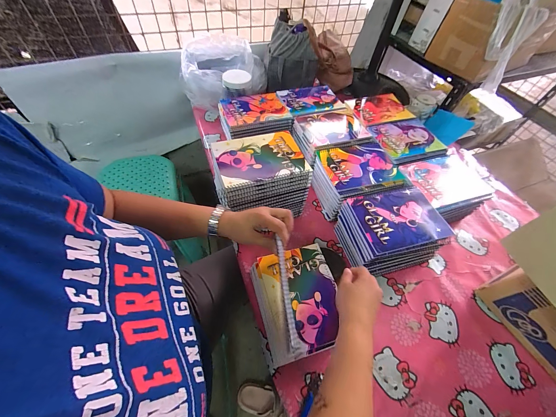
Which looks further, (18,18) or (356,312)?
(18,18)

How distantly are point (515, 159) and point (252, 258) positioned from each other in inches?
62.95

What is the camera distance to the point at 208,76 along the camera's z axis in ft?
2.66

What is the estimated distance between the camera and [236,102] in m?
0.77

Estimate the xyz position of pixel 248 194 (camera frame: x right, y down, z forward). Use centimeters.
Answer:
(-6.3, -3.1, 51.7)

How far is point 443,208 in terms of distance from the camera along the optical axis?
1.915 ft

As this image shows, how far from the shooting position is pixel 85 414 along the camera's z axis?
15.9 centimetres

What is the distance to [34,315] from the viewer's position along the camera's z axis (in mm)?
169

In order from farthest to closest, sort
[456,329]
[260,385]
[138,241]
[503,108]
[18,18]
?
[503,108]
[260,385]
[18,18]
[456,329]
[138,241]

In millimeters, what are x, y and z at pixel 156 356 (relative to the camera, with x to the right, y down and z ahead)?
(-118, 144, 234)

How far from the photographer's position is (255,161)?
54.9cm

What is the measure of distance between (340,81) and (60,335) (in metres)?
1.10

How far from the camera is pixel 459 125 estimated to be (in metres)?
0.90

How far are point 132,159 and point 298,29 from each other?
0.78 meters

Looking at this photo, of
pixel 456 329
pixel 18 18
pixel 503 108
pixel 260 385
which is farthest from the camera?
pixel 503 108

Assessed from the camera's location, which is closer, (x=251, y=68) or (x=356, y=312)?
(x=356, y=312)

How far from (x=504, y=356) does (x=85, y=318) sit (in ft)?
2.39

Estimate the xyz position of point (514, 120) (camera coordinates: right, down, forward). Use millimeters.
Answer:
(1219, -453, 1236)

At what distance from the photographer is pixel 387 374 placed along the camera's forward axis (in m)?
0.46

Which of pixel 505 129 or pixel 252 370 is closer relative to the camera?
pixel 252 370

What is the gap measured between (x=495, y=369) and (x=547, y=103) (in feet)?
5.05

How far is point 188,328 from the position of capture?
0.29 metres

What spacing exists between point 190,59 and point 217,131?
255 millimetres
